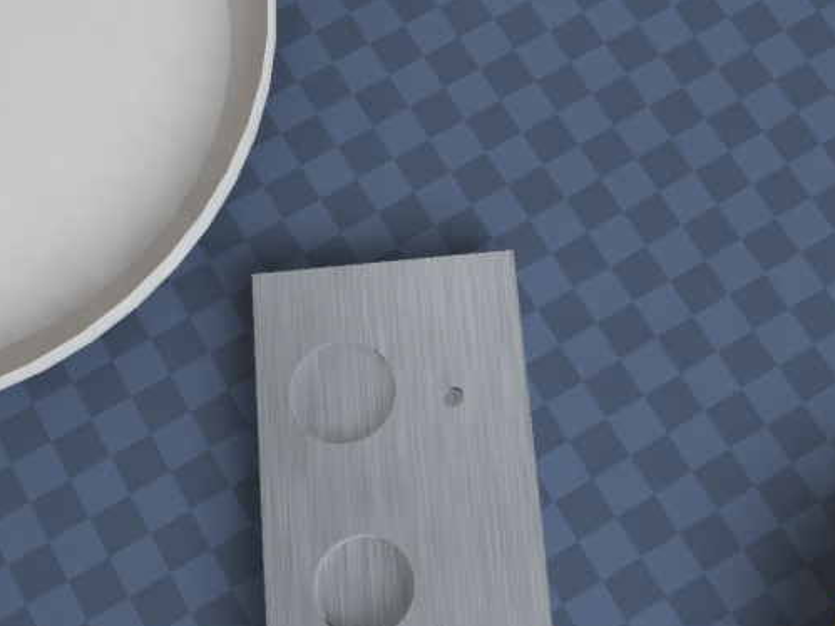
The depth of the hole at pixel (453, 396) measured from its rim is 0.4 cm.
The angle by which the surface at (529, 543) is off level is 0°.
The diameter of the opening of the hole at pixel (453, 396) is 0.6 cm.
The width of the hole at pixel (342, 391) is 3.0 cm.
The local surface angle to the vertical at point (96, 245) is 90°.
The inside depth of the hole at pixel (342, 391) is 0.3 cm.
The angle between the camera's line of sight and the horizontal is 72°.
